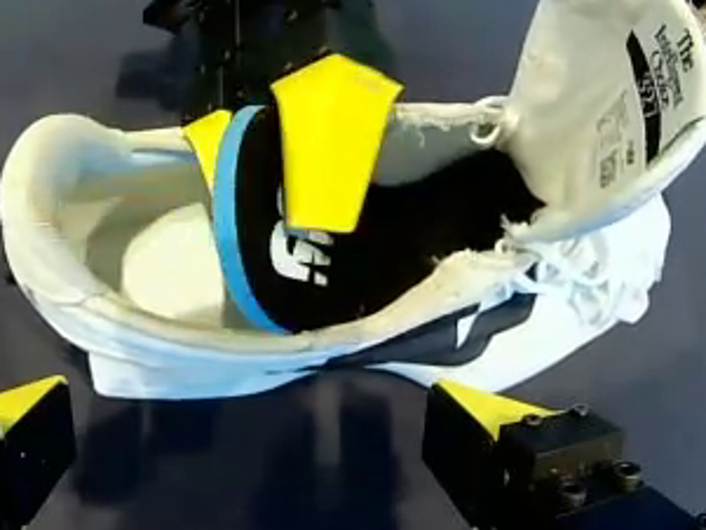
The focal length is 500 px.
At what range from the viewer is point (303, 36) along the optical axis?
0.11 meters

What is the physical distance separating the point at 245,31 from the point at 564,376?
8.60 inches

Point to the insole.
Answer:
[280, 261]

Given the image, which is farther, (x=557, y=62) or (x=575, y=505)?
(x=557, y=62)

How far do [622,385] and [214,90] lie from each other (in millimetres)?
254

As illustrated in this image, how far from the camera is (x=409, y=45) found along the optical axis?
28.9 centimetres

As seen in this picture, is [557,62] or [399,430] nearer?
[557,62]

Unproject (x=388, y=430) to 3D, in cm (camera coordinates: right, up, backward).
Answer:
(1.7, -7.3, -21.0)

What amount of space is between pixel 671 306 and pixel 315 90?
0.919ft

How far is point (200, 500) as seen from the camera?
18.2 cm

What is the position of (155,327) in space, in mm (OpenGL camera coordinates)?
(-49, -17, -117)

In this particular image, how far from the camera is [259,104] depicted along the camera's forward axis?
0.12 m

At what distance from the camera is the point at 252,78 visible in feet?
0.40

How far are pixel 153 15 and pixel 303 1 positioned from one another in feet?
0.28

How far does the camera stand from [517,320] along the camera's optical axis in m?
0.18

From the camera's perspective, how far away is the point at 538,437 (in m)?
0.08

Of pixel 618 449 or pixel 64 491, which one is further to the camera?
pixel 64 491

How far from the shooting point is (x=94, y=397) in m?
0.18
